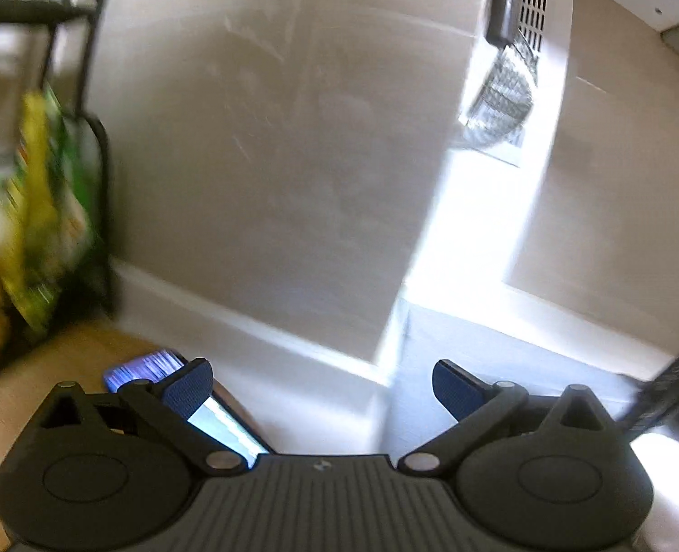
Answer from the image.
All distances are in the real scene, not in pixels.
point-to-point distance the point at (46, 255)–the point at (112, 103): 0.180 m
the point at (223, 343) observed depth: 0.323 m
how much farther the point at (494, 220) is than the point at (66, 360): 0.242 m
